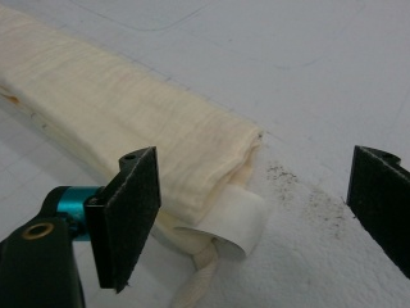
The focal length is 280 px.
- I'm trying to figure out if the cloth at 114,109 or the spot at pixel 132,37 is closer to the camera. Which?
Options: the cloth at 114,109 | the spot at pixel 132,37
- the cloth at 114,109
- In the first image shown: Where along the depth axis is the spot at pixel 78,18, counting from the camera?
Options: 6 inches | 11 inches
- 11 inches
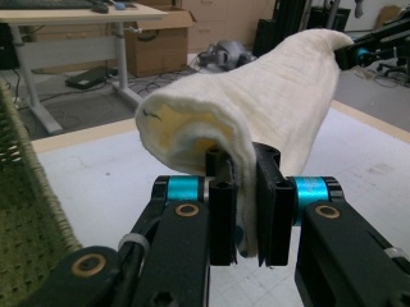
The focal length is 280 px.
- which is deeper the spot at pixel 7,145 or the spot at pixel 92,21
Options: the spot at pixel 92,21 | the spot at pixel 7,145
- the spot at pixel 92,21
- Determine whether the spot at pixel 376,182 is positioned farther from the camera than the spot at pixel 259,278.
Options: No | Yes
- Yes
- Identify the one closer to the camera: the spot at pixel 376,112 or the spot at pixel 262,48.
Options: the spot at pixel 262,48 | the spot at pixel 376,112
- the spot at pixel 376,112
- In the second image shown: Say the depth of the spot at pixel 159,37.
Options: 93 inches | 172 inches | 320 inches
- 93 inches
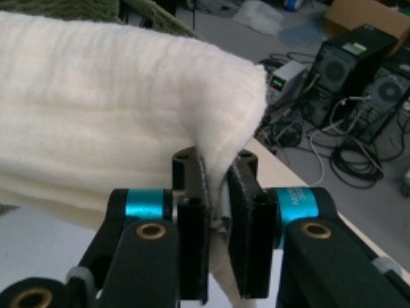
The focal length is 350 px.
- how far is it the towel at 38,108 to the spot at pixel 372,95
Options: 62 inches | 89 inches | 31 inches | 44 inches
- 62 inches
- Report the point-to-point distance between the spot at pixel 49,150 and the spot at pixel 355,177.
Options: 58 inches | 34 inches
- 58 inches
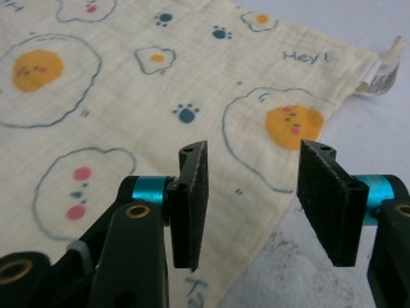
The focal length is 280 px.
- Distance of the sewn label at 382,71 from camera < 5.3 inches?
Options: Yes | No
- No
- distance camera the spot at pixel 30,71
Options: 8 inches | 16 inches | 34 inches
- 8 inches
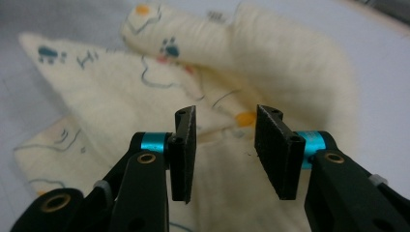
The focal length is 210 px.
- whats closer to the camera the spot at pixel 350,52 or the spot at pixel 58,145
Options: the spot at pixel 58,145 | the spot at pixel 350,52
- the spot at pixel 58,145
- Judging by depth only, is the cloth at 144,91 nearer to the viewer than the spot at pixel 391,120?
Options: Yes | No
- Yes
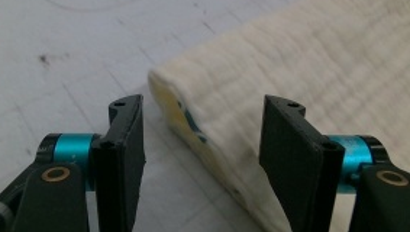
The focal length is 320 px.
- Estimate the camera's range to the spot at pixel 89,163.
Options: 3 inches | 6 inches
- 3 inches
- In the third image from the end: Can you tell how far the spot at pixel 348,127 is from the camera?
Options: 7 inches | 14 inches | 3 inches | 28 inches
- 7 inches
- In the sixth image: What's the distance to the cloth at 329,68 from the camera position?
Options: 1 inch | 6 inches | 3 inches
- 6 inches
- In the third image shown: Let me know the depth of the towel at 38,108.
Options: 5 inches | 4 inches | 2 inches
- 5 inches
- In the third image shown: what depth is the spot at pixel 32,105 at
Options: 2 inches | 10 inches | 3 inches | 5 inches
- 5 inches
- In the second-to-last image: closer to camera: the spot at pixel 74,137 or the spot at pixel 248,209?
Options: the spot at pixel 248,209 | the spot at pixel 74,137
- the spot at pixel 248,209
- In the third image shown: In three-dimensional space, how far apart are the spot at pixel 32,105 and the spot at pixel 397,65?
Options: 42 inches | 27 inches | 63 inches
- 63 inches
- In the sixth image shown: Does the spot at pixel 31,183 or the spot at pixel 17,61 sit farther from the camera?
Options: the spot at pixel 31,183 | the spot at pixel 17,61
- the spot at pixel 17,61
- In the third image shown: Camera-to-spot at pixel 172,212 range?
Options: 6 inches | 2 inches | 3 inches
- 3 inches
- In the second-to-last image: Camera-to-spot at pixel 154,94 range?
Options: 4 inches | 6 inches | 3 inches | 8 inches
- 6 inches
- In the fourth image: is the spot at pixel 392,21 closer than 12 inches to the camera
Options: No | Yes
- Yes
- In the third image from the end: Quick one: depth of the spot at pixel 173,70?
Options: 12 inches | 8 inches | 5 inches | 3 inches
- 8 inches
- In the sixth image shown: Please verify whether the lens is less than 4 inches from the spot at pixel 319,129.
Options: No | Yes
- No
